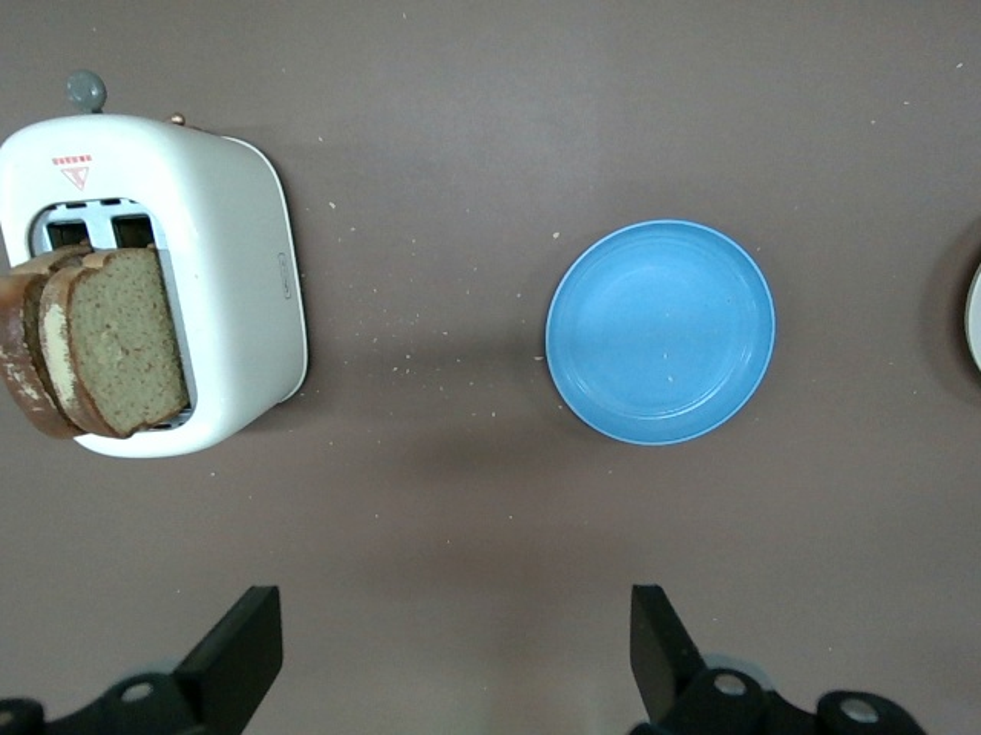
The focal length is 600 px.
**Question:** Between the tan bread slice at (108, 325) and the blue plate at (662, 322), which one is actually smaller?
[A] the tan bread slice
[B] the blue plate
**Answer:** [A] the tan bread slice

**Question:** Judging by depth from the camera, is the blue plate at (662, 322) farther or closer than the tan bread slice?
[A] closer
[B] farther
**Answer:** [B] farther

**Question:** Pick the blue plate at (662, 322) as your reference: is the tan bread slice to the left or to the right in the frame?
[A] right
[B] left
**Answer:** [B] left

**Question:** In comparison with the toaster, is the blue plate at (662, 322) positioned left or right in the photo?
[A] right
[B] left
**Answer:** [A] right

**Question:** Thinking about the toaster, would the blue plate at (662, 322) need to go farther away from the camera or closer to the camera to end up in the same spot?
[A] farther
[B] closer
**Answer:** [B] closer

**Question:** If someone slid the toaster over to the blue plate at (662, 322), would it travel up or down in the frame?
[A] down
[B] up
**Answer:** [A] down

